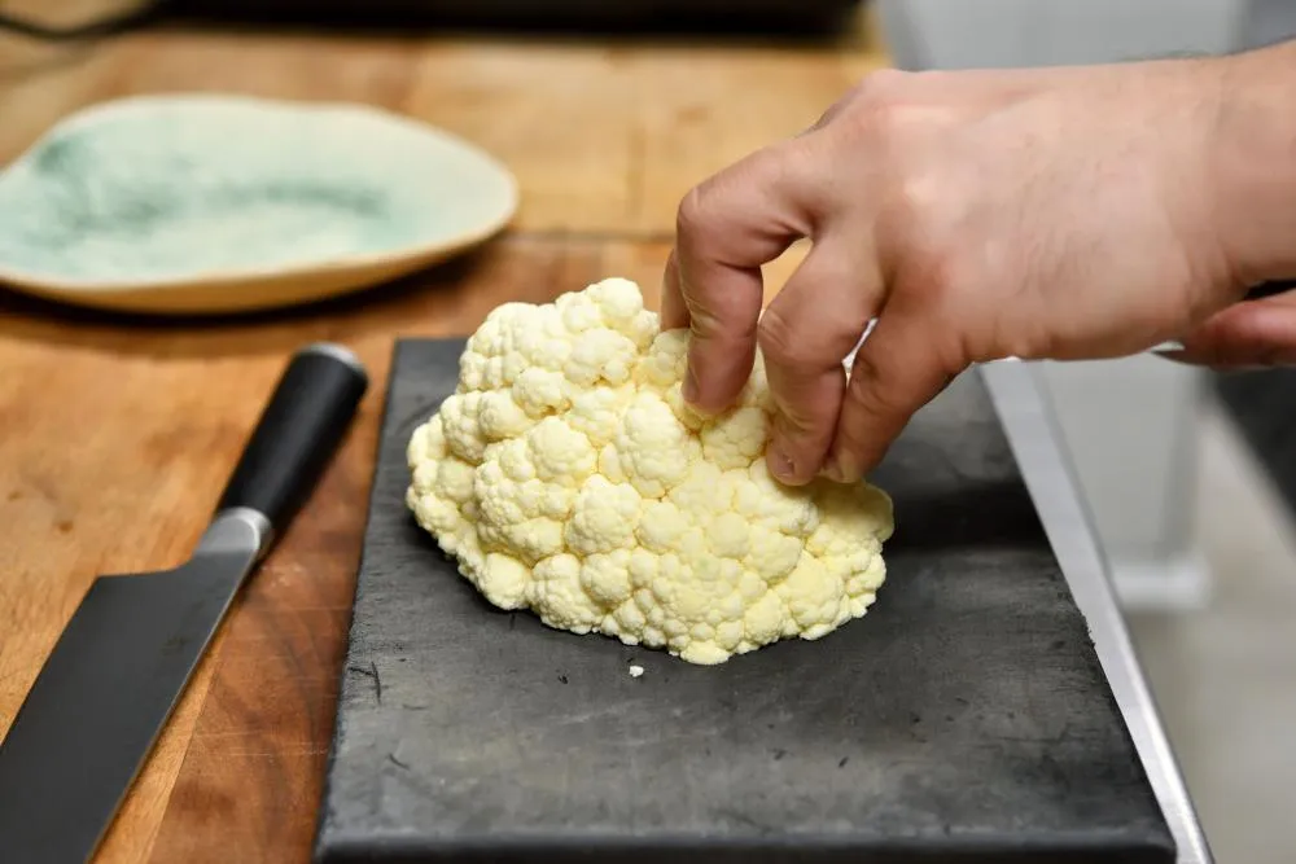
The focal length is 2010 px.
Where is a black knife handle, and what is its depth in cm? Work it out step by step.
Pixel: (297, 433)
Edges: (263, 549), (344, 350)
Size in the image = sqrt((344 - 263)^2 + (549 - 350)^2) = 215 px
Actual size ≈ 6.4 cm
Depth = focal length * actual size / size in the image = 2010 * 6.4 / 215 = 59.8 cm
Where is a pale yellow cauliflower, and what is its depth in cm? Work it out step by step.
Pixel: (633, 488)
Edges: (446, 399), (862, 609)
Size in the image = sqrt((862 - 446)^2 + (609 - 399)^2) = 466 px
Actual size ≈ 12.2 cm
Depth = focal length * actual size / size in the image = 2010 * 12.2 / 466 = 52.6 cm
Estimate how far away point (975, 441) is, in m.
0.59
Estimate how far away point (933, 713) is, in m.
0.49
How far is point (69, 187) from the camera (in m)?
0.73
